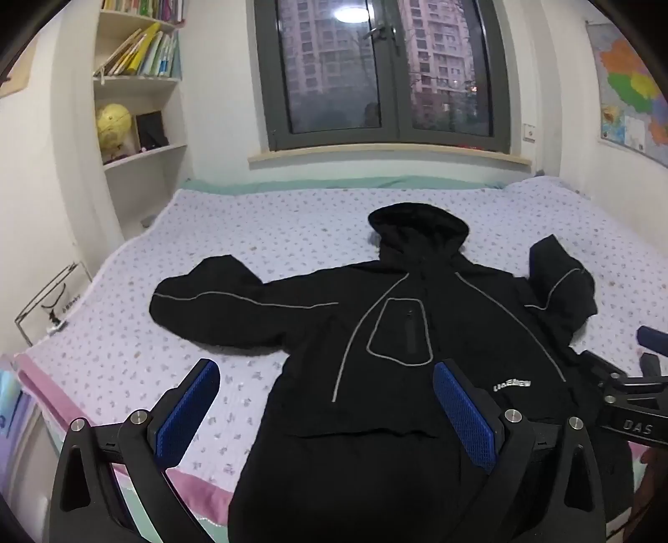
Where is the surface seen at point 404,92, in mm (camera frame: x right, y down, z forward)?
(346, -858, 888)

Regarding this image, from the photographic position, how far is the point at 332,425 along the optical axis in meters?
0.28

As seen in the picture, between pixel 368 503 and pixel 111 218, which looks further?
pixel 111 218

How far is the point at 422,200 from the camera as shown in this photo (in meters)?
0.89

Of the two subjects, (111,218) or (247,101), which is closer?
(111,218)

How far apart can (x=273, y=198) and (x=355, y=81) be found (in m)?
0.67

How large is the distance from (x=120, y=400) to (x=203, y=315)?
0.754ft

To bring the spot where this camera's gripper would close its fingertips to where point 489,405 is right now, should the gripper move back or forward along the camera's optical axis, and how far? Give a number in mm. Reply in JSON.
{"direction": "back", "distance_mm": 62}

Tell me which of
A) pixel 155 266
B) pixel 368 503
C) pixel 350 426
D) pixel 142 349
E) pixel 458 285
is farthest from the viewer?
pixel 155 266

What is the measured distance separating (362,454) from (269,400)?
135mm

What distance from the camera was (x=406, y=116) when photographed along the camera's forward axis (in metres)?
0.95

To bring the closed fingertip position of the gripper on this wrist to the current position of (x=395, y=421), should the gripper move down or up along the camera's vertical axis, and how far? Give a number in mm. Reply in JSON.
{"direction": "down", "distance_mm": 129}

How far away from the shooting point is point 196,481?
0.22 meters

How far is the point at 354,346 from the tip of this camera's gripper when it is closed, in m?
0.28

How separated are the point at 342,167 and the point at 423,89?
1.864 ft

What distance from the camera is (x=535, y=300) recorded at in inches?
16.74

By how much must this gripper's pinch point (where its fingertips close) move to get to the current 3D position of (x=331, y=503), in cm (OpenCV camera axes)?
(0.4, 18.5, 5.9)

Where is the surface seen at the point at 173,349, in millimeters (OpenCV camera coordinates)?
(-287, 123, 410)

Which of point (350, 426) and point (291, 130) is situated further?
point (291, 130)

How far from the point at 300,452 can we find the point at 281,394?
0.282 ft

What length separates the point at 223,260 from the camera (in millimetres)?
502

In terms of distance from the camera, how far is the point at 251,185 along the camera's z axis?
1050 millimetres

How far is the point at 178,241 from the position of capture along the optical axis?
2.478 ft

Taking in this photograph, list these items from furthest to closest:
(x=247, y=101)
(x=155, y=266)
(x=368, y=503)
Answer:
(x=247, y=101) → (x=155, y=266) → (x=368, y=503)

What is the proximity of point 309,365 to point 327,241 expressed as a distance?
0.43m

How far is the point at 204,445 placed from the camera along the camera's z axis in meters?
0.27

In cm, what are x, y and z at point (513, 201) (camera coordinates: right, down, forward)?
(73.9, -32.8, 79.4)
